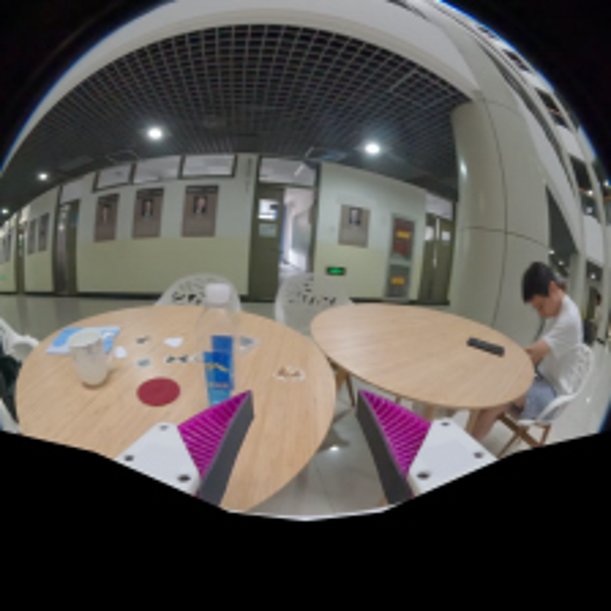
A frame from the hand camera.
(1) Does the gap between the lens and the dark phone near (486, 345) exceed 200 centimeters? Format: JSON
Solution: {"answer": false}
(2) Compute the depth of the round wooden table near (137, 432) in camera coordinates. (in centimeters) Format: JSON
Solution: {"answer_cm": 24.7}
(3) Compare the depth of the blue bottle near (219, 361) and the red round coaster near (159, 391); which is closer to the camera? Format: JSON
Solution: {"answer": "blue bottle"}
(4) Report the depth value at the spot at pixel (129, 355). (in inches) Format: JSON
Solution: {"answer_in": 17.8}
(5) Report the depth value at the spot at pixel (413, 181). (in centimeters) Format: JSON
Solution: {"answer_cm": 403.6}
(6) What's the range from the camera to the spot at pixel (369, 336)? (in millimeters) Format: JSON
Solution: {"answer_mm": 752}
